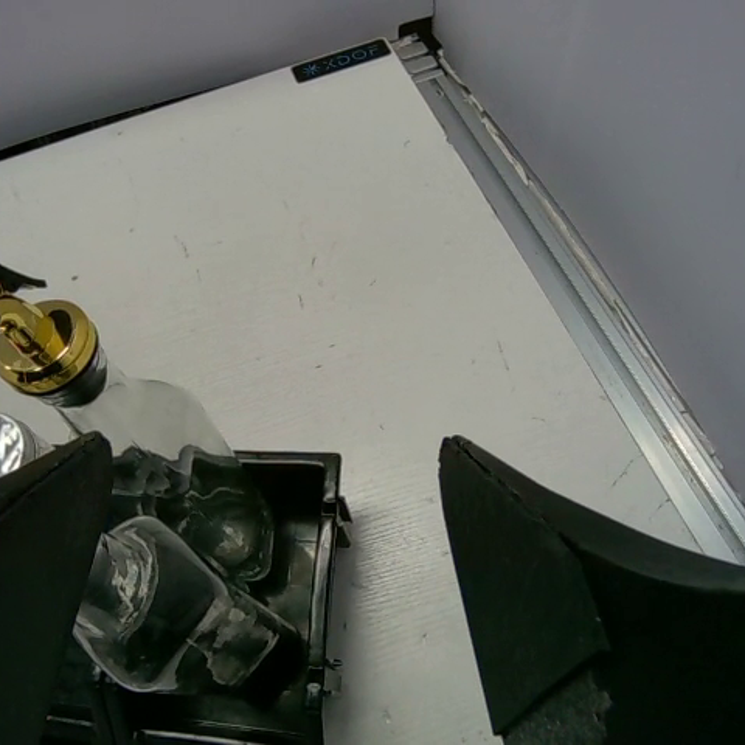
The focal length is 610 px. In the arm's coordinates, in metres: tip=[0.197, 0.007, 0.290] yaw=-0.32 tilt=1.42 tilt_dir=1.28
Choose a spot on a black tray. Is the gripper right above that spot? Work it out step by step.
Black tray: pixel (93, 710)
Going straight down, the gripper lands at: (373, 625)
Offset right in the picture ≈ -0.152 m
Offset up in the picture ≈ -0.051 m
Picture right, in the arm's axes = (cos(yaw), sin(yaw)) = (cos(-0.32), sin(-0.32)) = (0.949, -0.315)
Picture up, in the arm's axes = (-sin(yaw), cos(yaw)) = (0.315, 0.949)
Move = offset right × picture right + offset up × picture up = -0.152 × (0.949, -0.315) + (-0.051) × (0.315, 0.949) = (-0.160, -0.001) m
Target = tip + move = (0.197, 0.007) + (-0.160, -0.001) = (0.037, 0.006) m
Distance to move = √((-0.160)² + (-0.001)²) = 0.160 m
Lined up (within 0.02 m)? 0.160 ≥ 0.02, so no
